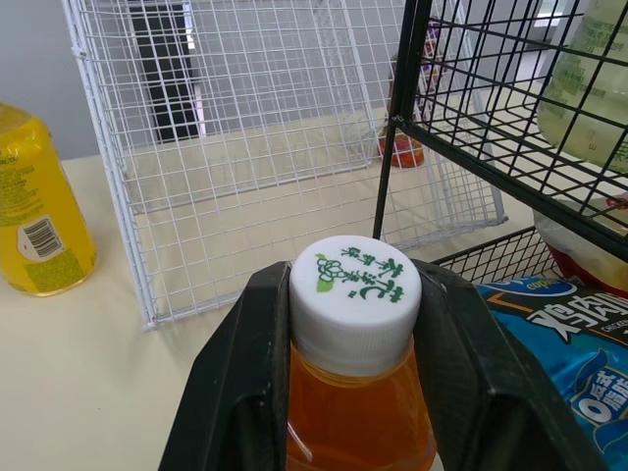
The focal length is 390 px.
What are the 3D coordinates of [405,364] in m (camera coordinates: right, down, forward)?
(0.020, 0.029, 0.087)

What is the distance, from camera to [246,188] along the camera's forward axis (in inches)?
15.83

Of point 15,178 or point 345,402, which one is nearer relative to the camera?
point 345,402

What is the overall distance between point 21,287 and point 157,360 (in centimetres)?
12.5

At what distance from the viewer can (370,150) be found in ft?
1.544

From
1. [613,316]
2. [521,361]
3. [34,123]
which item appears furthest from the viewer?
[34,123]

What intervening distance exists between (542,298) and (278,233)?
0.222m

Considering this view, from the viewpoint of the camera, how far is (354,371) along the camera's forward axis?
8.1cm

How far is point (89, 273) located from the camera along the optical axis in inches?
11.72

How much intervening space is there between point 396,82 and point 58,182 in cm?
23.0

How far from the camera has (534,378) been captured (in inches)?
2.42

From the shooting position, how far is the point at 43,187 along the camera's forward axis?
0.245 metres

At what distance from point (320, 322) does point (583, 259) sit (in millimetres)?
202

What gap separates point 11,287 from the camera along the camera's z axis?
28.7cm

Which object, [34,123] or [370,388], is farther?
[34,123]

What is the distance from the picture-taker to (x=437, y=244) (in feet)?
1.086

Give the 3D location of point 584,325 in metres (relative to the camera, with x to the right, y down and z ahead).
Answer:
(0.115, 0.038, 0.162)

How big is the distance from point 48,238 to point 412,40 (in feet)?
0.850

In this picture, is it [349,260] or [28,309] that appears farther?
[28,309]

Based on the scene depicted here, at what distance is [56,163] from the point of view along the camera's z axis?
256 mm

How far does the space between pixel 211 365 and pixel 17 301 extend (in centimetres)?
29.3

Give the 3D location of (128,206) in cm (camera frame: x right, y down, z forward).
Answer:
(-12.1, -1.9, 24.5)

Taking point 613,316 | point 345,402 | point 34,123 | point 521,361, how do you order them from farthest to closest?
point 34,123, point 613,316, point 345,402, point 521,361
